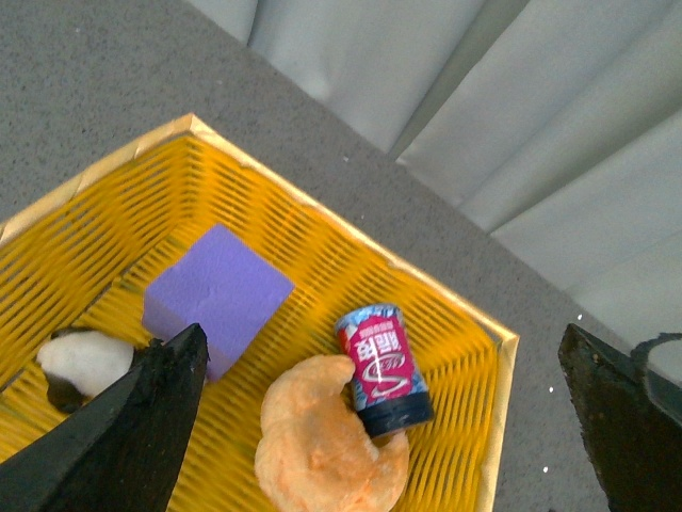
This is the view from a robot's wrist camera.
Prompt: How far should the hand move laterally to line up with the yellow tray at (468, 320) (centimetres)? Number only. Use signs: + is right.
Response: 8.0

Prompt: Moving forward 7 cm along where it's aimed, does the hand stay short of the yellow tray at (468, 320)? Write 1 for yes and 0 for no.
Response: 1

